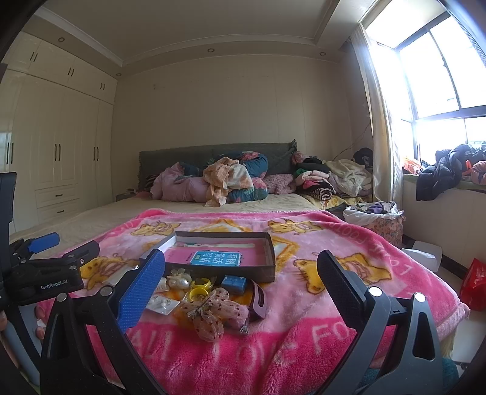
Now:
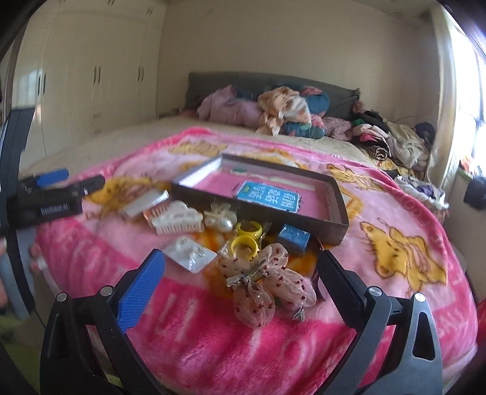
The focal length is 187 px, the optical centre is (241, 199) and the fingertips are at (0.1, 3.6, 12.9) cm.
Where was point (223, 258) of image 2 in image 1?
[184, 303]
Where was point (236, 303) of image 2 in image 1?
[196, 327]
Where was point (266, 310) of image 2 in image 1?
[215, 326]
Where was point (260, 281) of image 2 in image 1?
[209, 310]
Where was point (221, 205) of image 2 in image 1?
[178, 270]
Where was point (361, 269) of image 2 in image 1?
[294, 293]
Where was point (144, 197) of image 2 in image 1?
[120, 271]
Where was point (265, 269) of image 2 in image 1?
[210, 302]
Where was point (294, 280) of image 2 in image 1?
[229, 304]
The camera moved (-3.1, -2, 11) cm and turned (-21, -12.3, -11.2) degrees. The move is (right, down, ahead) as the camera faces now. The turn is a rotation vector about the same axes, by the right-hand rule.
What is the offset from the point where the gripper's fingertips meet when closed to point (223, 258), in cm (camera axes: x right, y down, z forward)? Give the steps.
In image 1: (184, 303)
Lens distortion: too large to triangulate
Estimated depth: about 21.4 cm
Right of the camera: about -2.1 cm
Down from the camera: about 7.0 cm
From the fingertips = (right, down, depth) - fingertips = (-2.1, 7.0, 21.4) - (0.1, 3.6, 12.9) = (-2.2, 3.4, 8.5) cm
Between the fingers? no
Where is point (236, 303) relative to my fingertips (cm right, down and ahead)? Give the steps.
In image 1: (196, 327)
Lens distortion: too large to triangulate
Estimated depth: about 15.7 cm
Right of the camera: about -0.5 cm
Down from the camera: about 9.8 cm
From the fingertips = (right, down, depth) - fingertips = (-0.5, 9.8, 15.7) - (0.1, 3.6, 12.9) = (-0.6, 6.2, 2.8) cm
Between the fingers? no
